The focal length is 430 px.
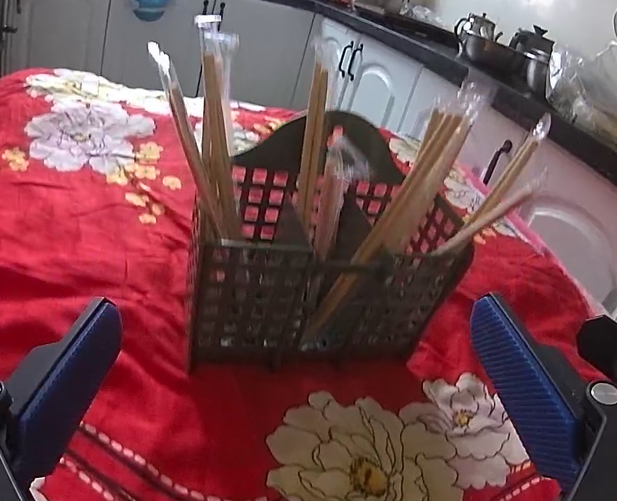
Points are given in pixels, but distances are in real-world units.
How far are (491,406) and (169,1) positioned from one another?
1538 mm

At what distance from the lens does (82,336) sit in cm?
9.3

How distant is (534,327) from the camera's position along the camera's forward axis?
1.286 ft

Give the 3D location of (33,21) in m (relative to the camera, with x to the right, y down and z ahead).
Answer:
(-1.039, -0.826, 1.205)

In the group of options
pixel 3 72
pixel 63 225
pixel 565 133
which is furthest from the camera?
pixel 3 72

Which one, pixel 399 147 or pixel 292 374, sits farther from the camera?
pixel 399 147

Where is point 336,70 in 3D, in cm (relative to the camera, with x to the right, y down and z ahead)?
(9.9, -61.2, 137.9)

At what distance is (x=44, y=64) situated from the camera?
1.327m

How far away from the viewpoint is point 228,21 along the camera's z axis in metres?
1.460

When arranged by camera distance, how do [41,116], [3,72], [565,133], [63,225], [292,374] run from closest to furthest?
[292,374], [63,225], [41,116], [565,133], [3,72]

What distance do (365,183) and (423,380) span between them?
0.156 metres

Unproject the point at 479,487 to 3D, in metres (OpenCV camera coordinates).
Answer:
(0.113, 0.161, 0.240)

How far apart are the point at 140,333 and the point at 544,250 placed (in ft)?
1.699

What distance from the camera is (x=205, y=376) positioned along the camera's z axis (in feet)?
0.877

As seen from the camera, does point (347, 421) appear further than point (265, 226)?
No

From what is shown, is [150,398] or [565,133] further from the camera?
[565,133]

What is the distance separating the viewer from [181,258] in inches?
13.83

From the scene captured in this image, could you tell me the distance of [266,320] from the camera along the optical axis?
0.263 m

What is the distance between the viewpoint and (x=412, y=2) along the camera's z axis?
1785 mm

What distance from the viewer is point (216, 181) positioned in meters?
0.255

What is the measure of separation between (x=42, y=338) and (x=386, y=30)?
3.626 feet

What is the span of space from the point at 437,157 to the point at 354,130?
6.3 cm

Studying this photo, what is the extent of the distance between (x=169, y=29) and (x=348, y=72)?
0.717m
